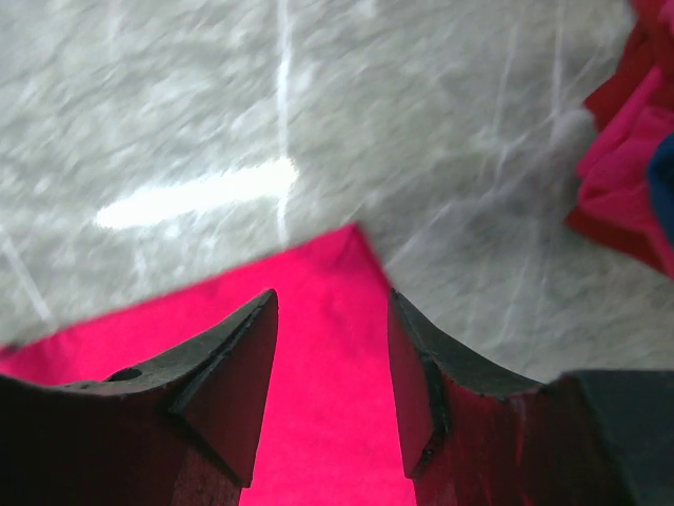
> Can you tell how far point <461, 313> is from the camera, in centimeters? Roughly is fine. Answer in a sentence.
Point <461, 313> appears at a camera distance of 20 cm.
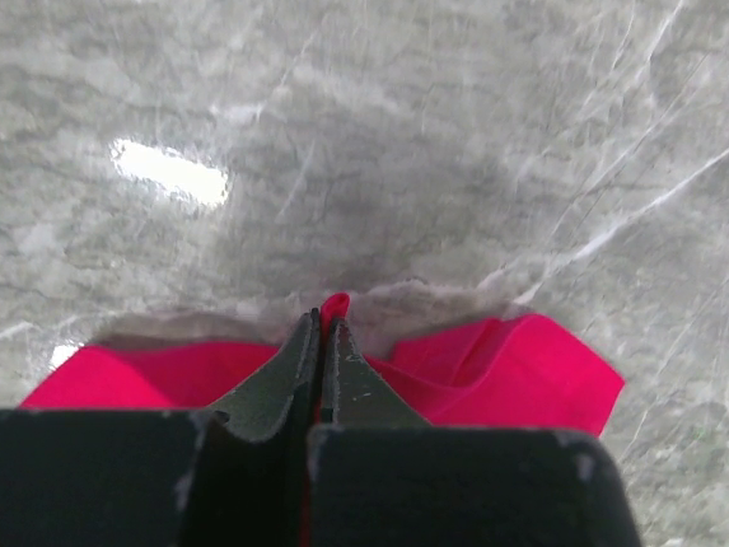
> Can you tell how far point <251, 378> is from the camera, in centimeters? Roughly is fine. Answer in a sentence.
Point <251, 378> appears at a camera distance of 10 cm.
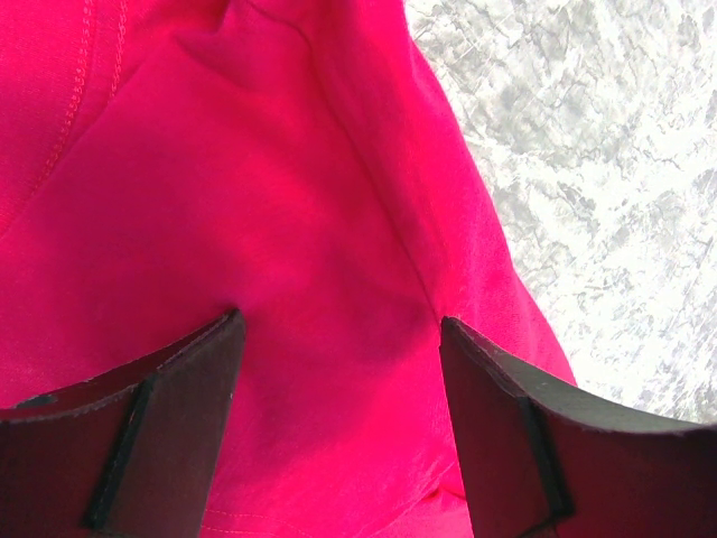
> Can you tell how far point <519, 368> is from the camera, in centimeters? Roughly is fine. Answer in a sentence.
Point <519, 368> appears at a camera distance of 10 cm.
